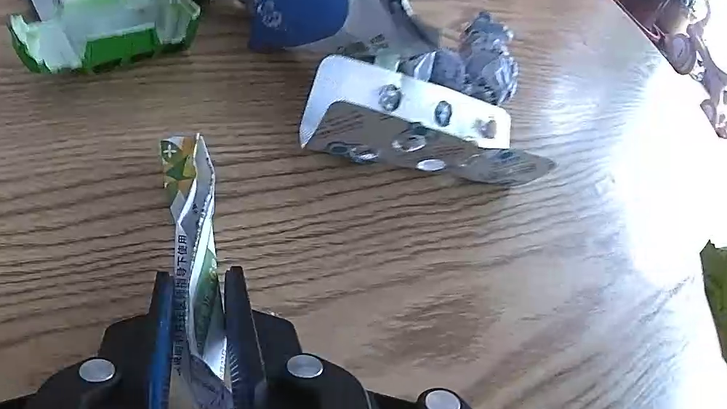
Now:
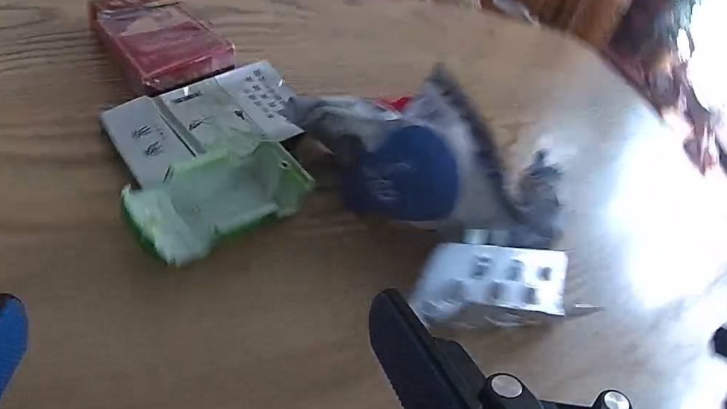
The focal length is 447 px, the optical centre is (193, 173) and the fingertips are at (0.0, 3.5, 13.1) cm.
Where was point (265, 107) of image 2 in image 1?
out of view
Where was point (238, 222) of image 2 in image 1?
[111, 35]
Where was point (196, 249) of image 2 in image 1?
[74, 62]
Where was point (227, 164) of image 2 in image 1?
[122, 3]
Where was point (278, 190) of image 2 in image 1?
[174, 21]
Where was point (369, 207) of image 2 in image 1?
[265, 39]
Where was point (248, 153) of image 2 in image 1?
out of view
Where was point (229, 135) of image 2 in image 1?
out of view
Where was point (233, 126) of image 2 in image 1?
out of view
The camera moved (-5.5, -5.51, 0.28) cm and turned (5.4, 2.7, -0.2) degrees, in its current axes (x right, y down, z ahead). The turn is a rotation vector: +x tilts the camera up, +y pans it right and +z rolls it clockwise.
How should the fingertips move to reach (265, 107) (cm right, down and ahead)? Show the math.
Same point in image 1: out of view, so can't triangulate
Depth by eye ≈ 22.8 cm
Right of the camera = (x - centre x) · depth / focal length = (265 - 193) · 22.8 / 447 = 3.7 cm
Down from the camera = (y - centre y) · depth / focal length = (107 - 173) · 22.8 / 447 = -3.4 cm
From the fingertips = (right, down, depth) - fingertips = (3.7, -3.4, 22.8) - (0.0, 3.5, 13.1) = (3.7, -6.9, 9.7) cm
Between the fingers? no
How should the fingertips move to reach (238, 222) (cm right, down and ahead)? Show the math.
Same point in image 1: (111, 35)
Lens distortion: small
Corrected for the turn = (111, 35) rotated by (-5.4, -2.7, 0.2) degrees = (92, 79)
Shift in x = 92 - 238 = -146 px
Pixels from centre = 92 - 193 = -101 px
Depth = (focal length · move right - pixels from centre · move ahead) / shift = (447 · (-5.5) - (-101) · 0.28) / (-146) = (-2458.5 - (-28.28)) / (-146) = -2430.22 / (-146) = 16.6 cm
Right of the camera = (x - centre x) · depth / focal length = (238 - 193) · 16.6 / 447 = 1.7 cm
Down from the camera = (y - centre y) · depth / focal length = (222 - 173) · 16.6 / 447 = 1.8 cm
From the fingertips = (right, down, depth) - fingertips = (1.7, 1.8, 16.6) - (0.0, 3.5, 13.1) = (1.7, -1.7, 3.5) cm
Between the fingers? no
